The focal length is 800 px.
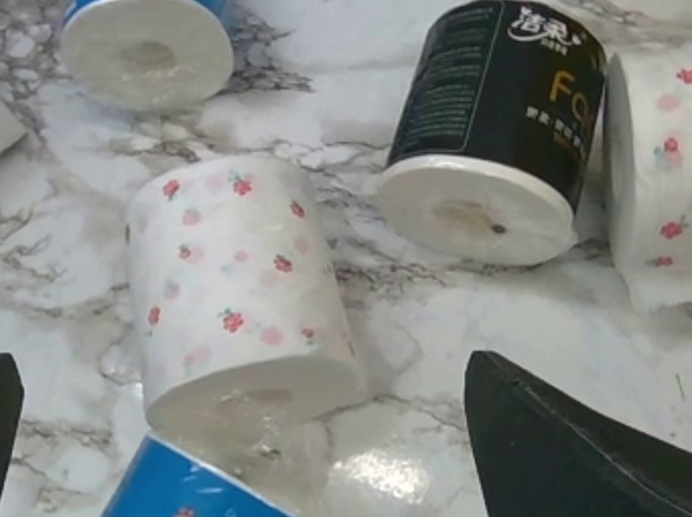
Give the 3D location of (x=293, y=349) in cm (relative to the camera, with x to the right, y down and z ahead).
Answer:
(-2.4, 4.1, 35.6)

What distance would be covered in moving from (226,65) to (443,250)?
0.631 feet

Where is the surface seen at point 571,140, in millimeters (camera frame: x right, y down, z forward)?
(107, -56, 394)

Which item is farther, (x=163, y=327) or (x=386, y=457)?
(x=386, y=457)

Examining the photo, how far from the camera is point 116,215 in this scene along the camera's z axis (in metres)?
0.53

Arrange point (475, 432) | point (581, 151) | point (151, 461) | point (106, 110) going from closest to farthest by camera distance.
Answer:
point (475, 432) → point (151, 461) → point (581, 151) → point (106, 110)

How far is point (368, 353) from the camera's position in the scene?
1.473 ft

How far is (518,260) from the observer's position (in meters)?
0.44

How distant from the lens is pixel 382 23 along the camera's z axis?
0.55m

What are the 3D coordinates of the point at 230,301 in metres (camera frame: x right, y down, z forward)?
(-0.053, 0.020, 0.364)

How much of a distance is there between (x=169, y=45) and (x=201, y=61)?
0.082ft

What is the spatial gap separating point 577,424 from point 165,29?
0.44 metres

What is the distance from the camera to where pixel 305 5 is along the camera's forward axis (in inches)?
22.64

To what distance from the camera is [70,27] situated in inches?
18.74

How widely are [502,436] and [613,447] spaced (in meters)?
0.03

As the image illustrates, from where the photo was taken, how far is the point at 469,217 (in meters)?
0.41

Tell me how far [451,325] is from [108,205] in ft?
0.81

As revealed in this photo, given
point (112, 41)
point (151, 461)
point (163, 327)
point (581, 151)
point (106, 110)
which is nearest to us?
point (151, 461)

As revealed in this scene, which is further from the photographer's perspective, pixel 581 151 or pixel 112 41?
pixel 112 41

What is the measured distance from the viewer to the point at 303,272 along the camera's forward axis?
1.261ft

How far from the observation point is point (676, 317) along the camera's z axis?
426mm

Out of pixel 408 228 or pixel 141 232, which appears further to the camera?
pixel 408 228

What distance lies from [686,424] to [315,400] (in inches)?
7.14
